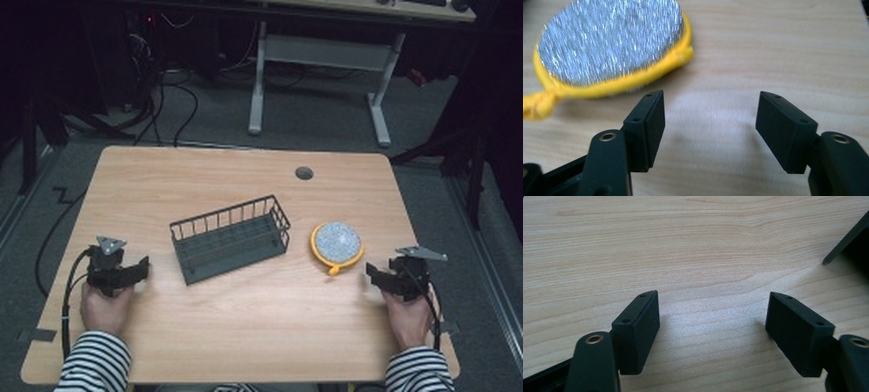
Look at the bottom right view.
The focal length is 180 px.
How far away does the basket seen at (848, 236) sit from the point where this was shot?
Answer: 0.106 meters.
Please estimate how far point (541, 359) lies from point (532, 238).
Answer: 0.104 meters.
What's the distance to point (791, 261) from the camera position?
Answer: 0.133 meters.
Point (743, 335) — depth?
Answer: 0.107 meters.
Tell me how far into the scene point (612, 318) sits, measured from the camera.
Answer: 0.111 meters.
Work out how far point (541, 359) is from the camera's viewpoint.
Answer: 0.099 meters.
